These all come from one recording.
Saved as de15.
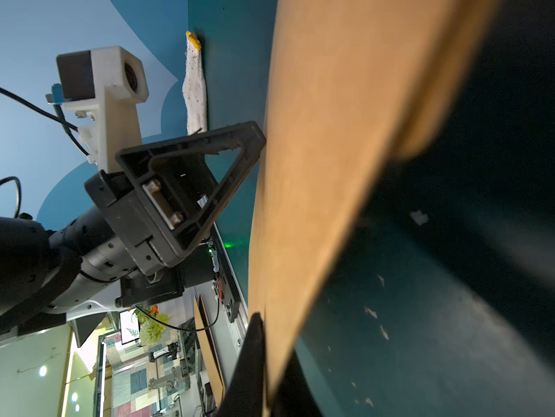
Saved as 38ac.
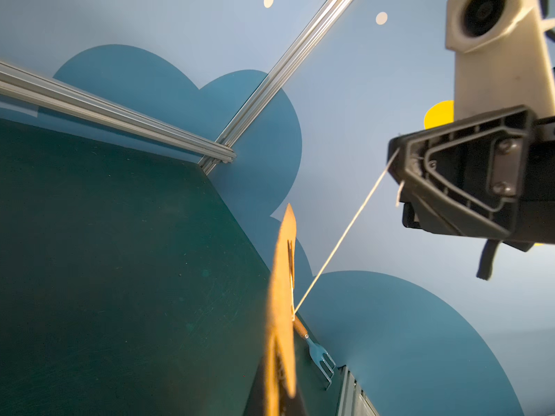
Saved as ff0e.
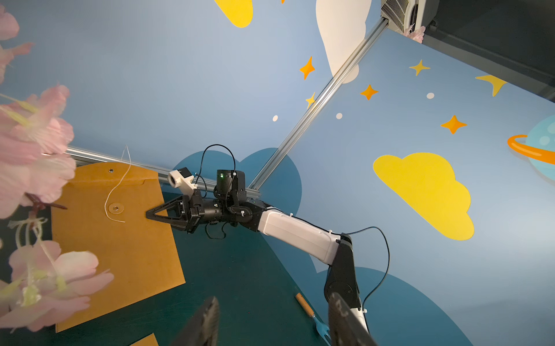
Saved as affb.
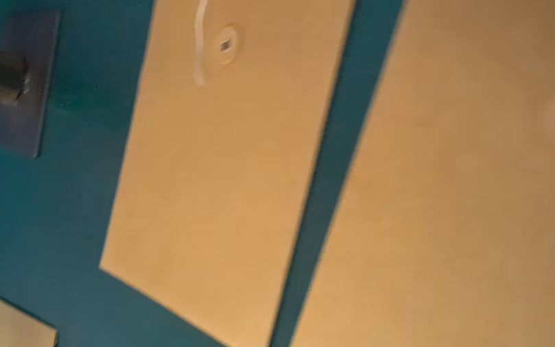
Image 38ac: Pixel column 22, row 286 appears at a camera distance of 23.4 centimetres.
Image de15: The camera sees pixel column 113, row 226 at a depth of 12.1 centimetres.
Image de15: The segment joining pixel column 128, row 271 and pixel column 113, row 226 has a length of 6.7 centimetres.
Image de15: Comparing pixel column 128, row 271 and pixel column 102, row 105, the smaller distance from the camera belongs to pixel column 102, row 105.
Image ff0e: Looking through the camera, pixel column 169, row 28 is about 39.1 centimetres away.
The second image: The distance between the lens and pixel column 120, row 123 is 43.4 centimetres.
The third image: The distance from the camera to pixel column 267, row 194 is 91.9 centimetres.
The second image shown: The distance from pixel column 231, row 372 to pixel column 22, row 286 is 28.6 centimetres.
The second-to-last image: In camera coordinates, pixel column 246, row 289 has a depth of 56.3 centimetres.
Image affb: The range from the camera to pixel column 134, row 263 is 34.5 centimetres.
